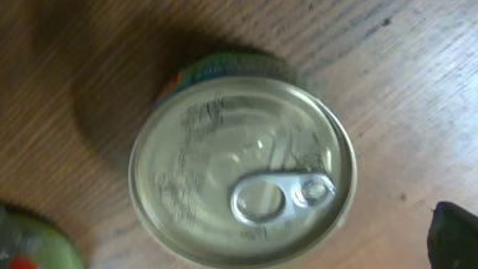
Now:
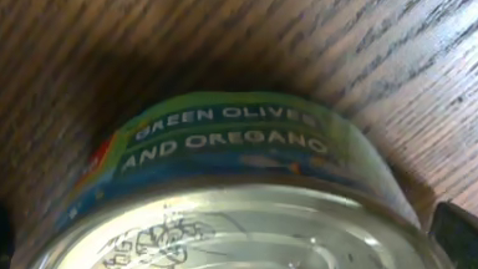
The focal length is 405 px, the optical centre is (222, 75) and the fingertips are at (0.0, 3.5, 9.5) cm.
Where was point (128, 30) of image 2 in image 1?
[193, 17]
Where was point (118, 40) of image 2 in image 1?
[188, 22]
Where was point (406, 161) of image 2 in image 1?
[337, 106]
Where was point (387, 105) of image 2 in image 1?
[327, 72]
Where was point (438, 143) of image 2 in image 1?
[355, 97]
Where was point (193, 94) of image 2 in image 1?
[225, 53]
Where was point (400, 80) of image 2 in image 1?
[333, 58]
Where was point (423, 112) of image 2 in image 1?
[346, 78]
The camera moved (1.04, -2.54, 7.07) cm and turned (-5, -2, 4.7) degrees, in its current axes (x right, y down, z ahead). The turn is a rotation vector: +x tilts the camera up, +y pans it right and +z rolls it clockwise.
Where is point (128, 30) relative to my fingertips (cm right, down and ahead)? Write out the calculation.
In image 1: (193, 17)
Lens distortion: small
Without the rotation = (193, 17) rotated by (5, 2, -4.7) degrees = (201, -17)
Parallax in x = 201 - 128 = 73 px
Pixels from centre = 201 - 222 = -21 px
Depth = (focal length * move right - pixels from centre * move ahead) / parallax = (405 * 1.04 - (-21) * 7.07) / 73 = (421.2 - (-148.47)) / 73 = 569.67 / 73 = 7.8 cm
Right of the camera = (x - centre x) * depth / focal length = (128 - 222) * 7.8 / 405 = -1.8 cm
Down from the camera = (y - centre y) * depth / focal length = (30 - 75) * 7.8 / 405 = -0.9 cm
From the fingertips = (right, down, depth) - fingertips = (-1.8, -0.9, 7.8) - (0.0, 3.5, 9.5) = (-1.8, -4.4, -1.7) cm
Between the fingers? no
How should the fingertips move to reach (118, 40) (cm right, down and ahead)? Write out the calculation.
In image 1: (188, 22)
Lens distortion: small
Without the rotation = (188, 22) rotated by (5, 2, -4.7) degrees = (196, -12)
Parallax in x = 196 - 118 = 78 px
Pixels from centre = 196 - 222 = -26 px
Depth = (focal length * move right - pixels from centre * move ahead) / parallax = (405 * 1.04 - (-26) * 7.07) / 78 = (421.2 - (-183.82)) / 78 = 605.02 / 78 = 7.8 cm
Right of the camera = (x - centre x) * depth / focal length = (118 - 222) * 7.8 / 405 = -2.0 cm
Down from the camera = (y - centre y) * depth / focal length = (40 - 75) * 7.8 / 405 = -0.7 cm
From the fingertips = (right, down, depth) - fingertips = (-2.0, -0.7, 7.8) - (0.0, 3.5, 9.5) = (-2.0, -4.2, -1.7) cm
Between the fingers? no
